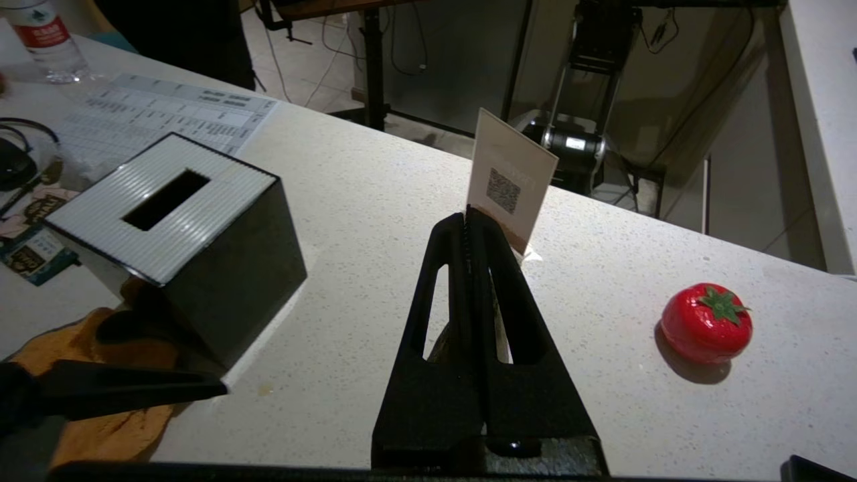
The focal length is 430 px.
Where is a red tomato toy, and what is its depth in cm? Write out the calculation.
Position in the image: (706, 323)
Endpoints: (679, 352), (736, 296)
Size in pixels = √((736 - 679)² + (352 - 296)²) = 80 px
Actual size ≈ 7.9 cm
Depth = focal length × actual size / size in pixels = 430 × 7.9 / 80 = 42.5 cm
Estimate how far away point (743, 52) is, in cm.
129.3
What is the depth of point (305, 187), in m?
0.593
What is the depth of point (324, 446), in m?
0.391
